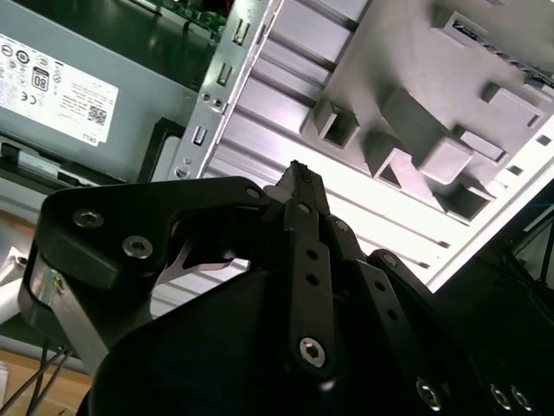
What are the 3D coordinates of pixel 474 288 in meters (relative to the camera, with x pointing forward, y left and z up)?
(1.439, -0.842, -0.351)

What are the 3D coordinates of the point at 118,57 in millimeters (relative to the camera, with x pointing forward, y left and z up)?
(186, 87, 81)

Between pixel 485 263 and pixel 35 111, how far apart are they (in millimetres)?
1506

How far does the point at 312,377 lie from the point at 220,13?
0.312 meters

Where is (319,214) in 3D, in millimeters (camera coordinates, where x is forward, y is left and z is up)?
(132, -17, -4)

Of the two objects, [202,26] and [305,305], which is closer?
[305,305]

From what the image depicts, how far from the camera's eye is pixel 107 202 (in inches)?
3.34

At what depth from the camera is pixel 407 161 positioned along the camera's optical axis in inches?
14.62

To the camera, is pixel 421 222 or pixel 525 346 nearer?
pixel 421 222

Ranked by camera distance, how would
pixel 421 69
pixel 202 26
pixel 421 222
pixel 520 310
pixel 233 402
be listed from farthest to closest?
pixel 520 310 → pixel 421 222 → pixel 421 69 → pixel 202 26 → pixel 233 402

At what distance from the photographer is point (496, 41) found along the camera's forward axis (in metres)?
0.308

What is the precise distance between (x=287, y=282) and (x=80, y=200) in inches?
2.09

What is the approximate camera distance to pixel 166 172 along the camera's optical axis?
0.686 ft

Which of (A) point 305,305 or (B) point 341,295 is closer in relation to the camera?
(A) point 305,305

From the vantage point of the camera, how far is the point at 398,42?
0.312m

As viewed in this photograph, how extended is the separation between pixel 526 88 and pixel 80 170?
39.4cm

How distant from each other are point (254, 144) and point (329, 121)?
95mm

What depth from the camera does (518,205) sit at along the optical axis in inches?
15.92

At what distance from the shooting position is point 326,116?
1.066 ft

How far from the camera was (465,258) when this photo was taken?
450 millimetres

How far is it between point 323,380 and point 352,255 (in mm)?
58

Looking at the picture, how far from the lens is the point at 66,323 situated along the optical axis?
0.253ft

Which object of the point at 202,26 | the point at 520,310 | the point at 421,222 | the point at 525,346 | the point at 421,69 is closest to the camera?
the point at 202,26
